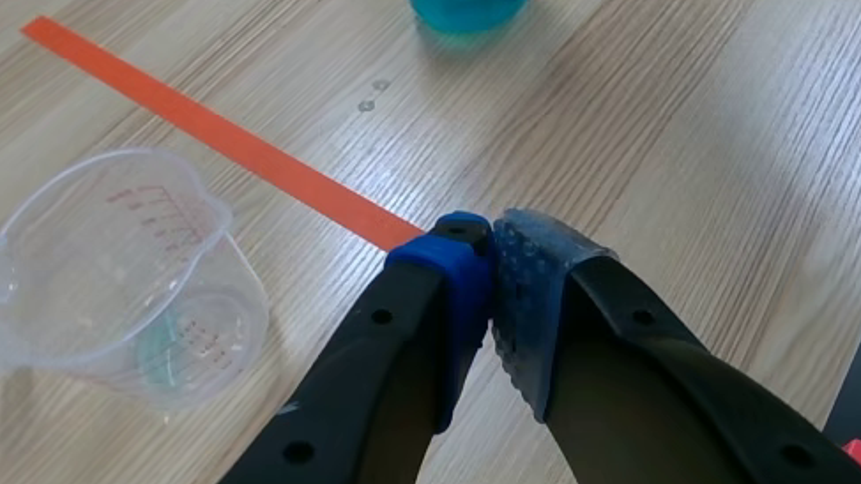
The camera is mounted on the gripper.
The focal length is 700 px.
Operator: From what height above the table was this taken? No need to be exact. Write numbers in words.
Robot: twenty-nine centimetres
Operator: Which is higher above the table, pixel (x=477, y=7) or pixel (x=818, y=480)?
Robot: pixel (x=818, y=480)
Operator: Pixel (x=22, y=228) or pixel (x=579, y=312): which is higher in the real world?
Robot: pixel (x=579, y=312)
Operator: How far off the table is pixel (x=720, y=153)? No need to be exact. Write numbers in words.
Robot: zero centimetres
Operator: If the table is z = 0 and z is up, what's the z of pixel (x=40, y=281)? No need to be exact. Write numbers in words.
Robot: six centimetres
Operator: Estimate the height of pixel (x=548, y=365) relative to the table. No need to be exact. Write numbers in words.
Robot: twenty centimetres
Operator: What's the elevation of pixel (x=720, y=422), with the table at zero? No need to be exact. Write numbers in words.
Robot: twenty-three centimetres
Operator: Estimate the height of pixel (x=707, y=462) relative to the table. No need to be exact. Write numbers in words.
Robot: twenty-three centimetres
